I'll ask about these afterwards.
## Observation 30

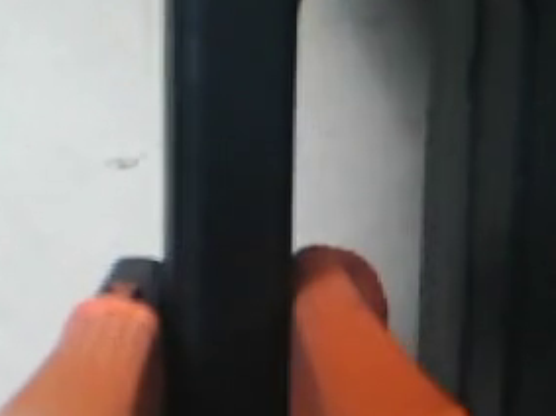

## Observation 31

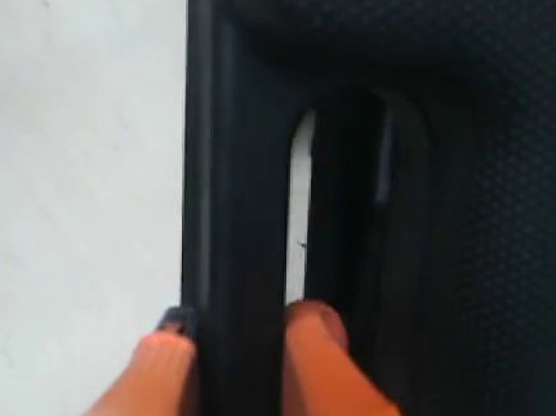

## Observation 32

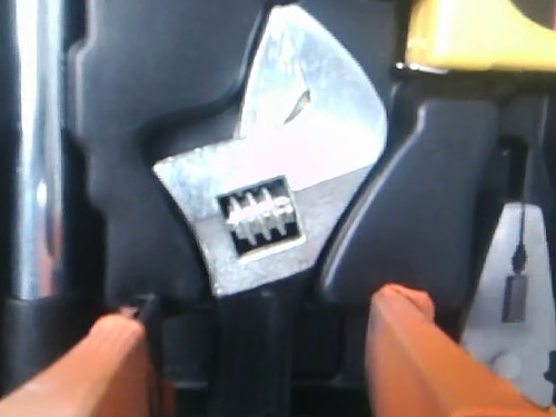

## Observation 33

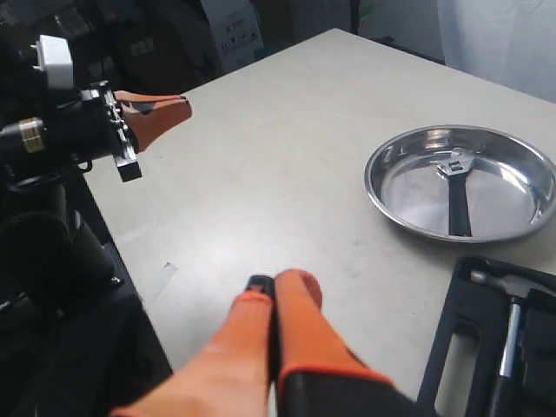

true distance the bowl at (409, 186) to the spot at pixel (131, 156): 38.4 cm
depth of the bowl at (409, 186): 61.4 cm
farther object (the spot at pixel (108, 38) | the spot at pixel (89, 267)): The spot at pixel (108, 38)
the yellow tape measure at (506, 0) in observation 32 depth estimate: 10.9 cm
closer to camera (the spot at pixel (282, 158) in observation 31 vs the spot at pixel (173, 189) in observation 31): The spot at pixel (282, 158) in observation 31
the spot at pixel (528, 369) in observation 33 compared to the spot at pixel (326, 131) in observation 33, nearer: The spot at pixel (528, 369) in observation 33
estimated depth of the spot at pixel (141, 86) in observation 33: 220.4 cm
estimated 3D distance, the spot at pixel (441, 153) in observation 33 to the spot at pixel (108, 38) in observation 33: 184.5 cm
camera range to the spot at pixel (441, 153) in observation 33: 64.2 cm
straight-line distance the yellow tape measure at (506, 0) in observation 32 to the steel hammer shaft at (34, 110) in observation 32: 9.6 cm
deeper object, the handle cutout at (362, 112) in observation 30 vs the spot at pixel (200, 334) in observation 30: The handle cutout at (362, 112) in observation 30
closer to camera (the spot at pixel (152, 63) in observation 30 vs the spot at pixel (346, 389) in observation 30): The spot at pixel (346, 389) in observation 30
